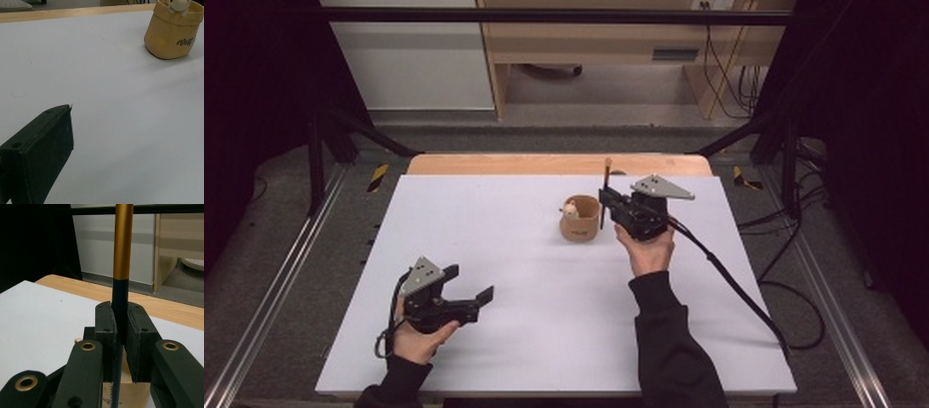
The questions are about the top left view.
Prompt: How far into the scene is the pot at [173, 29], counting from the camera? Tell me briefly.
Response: Its depth is about 10.5 inches.

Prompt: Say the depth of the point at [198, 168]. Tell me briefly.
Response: Roughly 6.7 inches from the viewpoint.

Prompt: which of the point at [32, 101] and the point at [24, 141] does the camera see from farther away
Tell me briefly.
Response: The point at [32, 101] is more distant.

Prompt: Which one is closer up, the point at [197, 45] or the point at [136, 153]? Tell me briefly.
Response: The point at [136, 153], it seems.

